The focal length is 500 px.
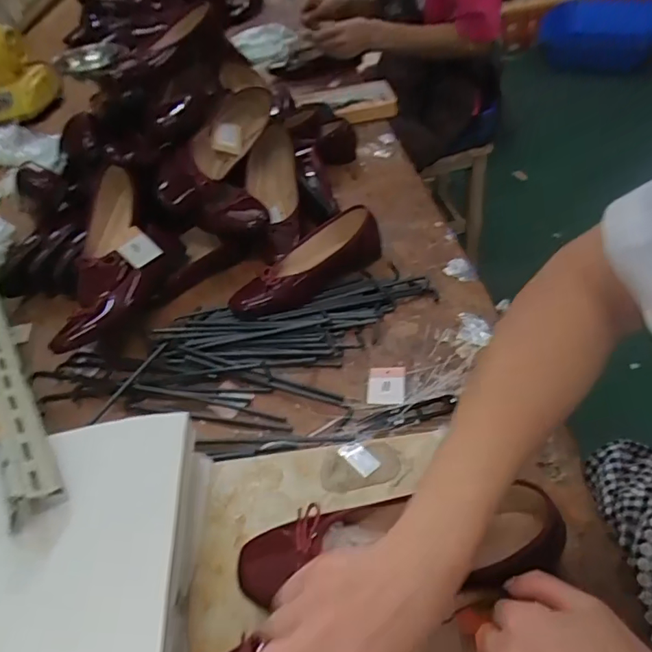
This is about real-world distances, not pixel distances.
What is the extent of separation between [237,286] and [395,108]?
0.54m

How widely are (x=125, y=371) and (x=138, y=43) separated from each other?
69.0cm

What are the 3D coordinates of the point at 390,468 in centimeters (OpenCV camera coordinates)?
(5.9, 13.2, 46.5)

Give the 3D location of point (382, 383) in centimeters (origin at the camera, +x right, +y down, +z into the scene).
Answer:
(6.2, 6.3, 55.3)

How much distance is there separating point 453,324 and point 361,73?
86.6cm

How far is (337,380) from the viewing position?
0.56m

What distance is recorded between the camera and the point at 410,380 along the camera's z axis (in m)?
0.55

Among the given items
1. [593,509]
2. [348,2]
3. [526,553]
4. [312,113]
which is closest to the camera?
[526,553]

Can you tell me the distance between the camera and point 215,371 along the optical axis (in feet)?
1.91

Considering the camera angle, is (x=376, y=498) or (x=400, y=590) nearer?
(x=400, y=590)

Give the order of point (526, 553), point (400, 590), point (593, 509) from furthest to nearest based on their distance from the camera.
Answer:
1. point (593, 509)
2. point (526, 553)
3. point (400, 590)

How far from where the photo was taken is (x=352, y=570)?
30.9 cm

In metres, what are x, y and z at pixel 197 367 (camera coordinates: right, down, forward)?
(-0.151, 0.049, 0.589)

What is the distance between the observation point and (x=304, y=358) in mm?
580

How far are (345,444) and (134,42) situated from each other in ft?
2.95

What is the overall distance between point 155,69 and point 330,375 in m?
0.48

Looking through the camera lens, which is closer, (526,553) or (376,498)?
(526,553)

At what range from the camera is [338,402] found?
53.5 cm

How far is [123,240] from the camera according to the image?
2.090 feet

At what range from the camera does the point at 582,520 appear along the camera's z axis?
42.4 centimetres

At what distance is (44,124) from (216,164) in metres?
0.77

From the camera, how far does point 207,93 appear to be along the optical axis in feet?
2.50
